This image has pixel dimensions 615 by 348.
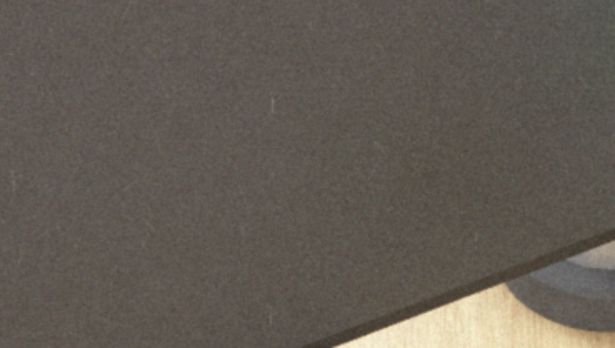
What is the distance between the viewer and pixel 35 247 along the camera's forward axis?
817mm

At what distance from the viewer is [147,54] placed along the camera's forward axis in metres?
0.794

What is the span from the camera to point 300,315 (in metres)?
0.940

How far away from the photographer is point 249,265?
35.40 inches

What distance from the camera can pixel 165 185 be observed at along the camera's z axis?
0.841 m

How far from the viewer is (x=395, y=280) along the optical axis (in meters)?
0.967
